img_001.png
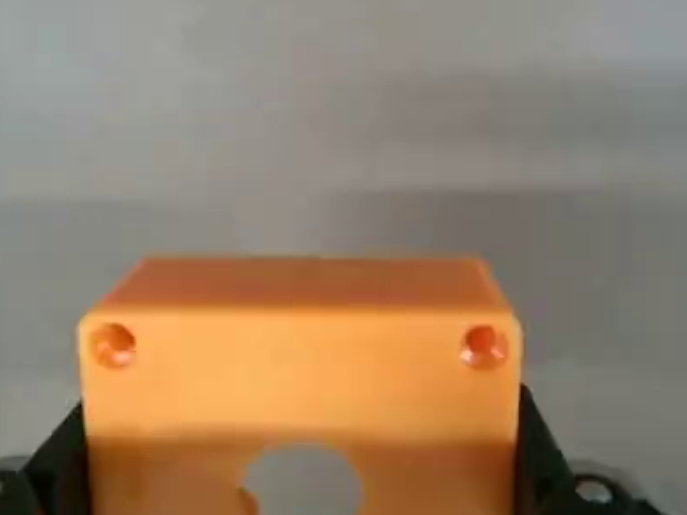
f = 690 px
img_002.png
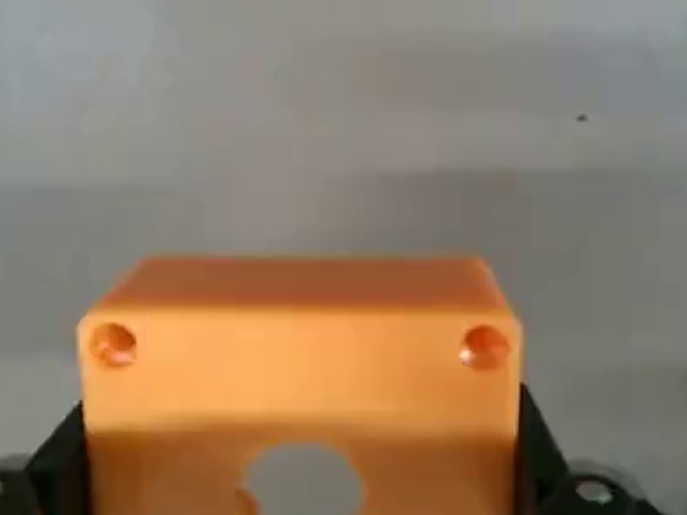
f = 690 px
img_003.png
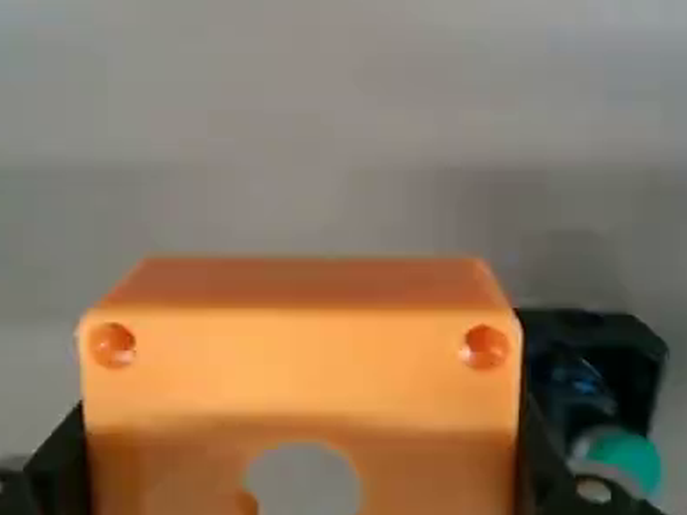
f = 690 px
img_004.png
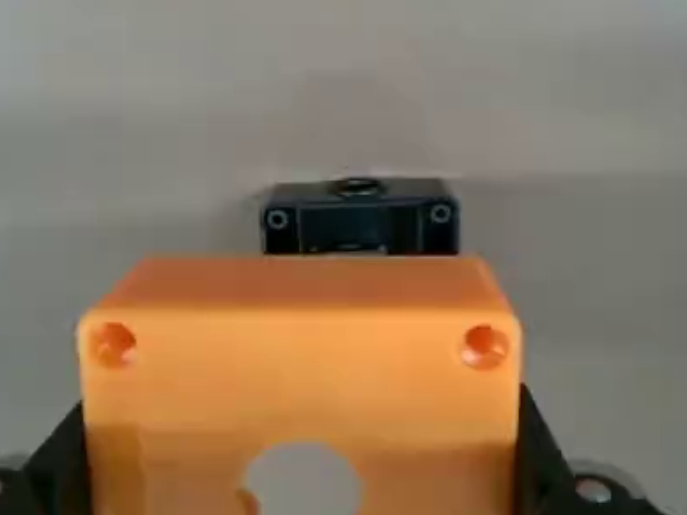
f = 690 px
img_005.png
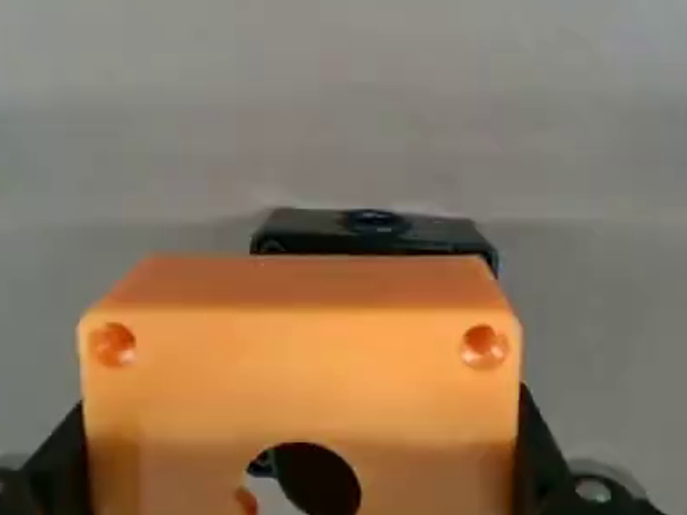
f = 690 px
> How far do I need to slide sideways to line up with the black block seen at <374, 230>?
0.6 inches right
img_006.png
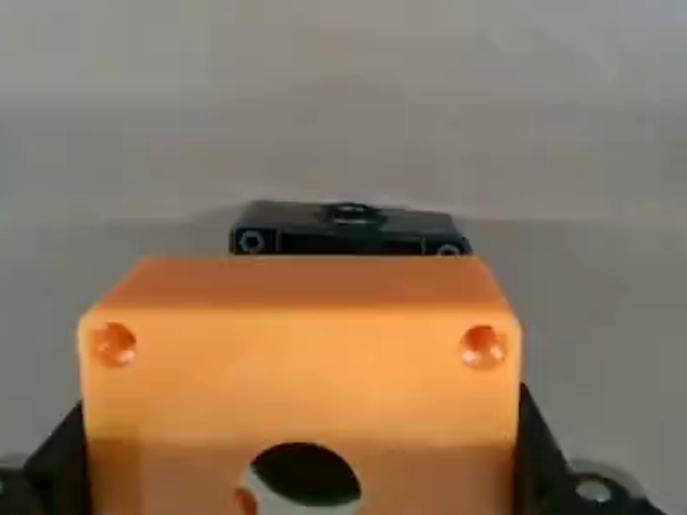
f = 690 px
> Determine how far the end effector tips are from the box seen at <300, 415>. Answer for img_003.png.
1.6 inches
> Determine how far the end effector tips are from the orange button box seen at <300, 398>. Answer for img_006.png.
1.6 inches
